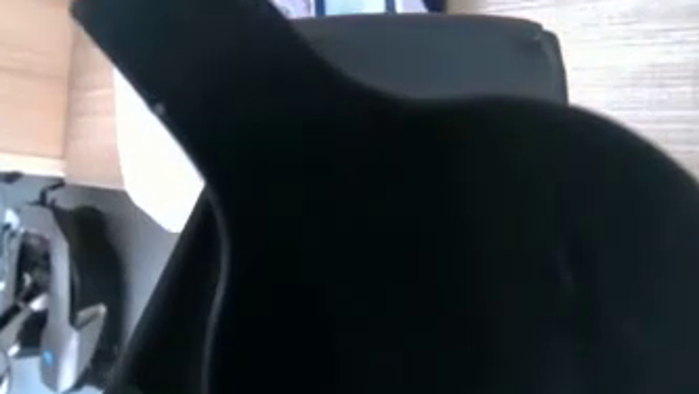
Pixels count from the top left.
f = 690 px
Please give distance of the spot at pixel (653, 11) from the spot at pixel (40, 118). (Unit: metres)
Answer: My estimate is 0.825 m.
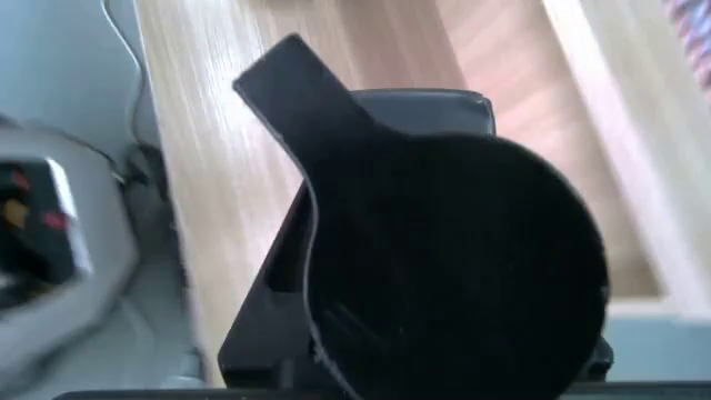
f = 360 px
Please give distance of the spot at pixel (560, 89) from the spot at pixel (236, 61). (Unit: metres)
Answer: My estimate is 0.420 m.
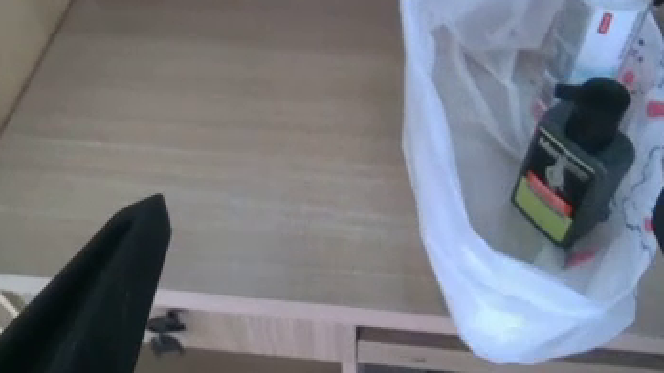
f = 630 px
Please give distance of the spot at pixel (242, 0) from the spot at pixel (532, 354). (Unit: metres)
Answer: My estimate is 0.451 m.
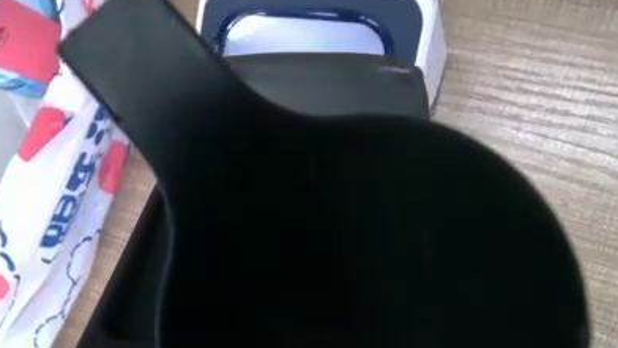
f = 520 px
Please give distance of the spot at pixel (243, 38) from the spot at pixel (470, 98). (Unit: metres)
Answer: My estimate is 0.104 m.
